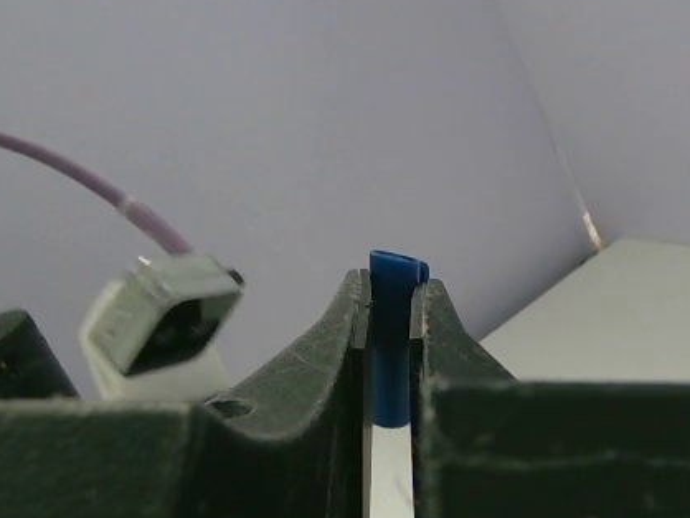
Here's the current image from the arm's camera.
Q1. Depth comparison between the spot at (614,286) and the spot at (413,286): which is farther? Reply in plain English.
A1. Comparing how far the spot at (614,286) and the spot at (413,286) are from the camera, the farther is the spot at (614,286).

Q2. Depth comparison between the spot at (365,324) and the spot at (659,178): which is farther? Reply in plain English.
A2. Comparing how far the spot at (365,324) and the spot at (659,178) are from the camera, the farther is the spot at (659,178).

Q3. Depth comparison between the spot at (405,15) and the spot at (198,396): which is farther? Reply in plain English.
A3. Comparing how far the spot at (405,15) and the spot at (198,396) are from the camera, the farther is the spot at (405,15).

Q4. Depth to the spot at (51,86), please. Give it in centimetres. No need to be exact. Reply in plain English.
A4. The spot at (51,86) sits 70 centimeters from the camera.

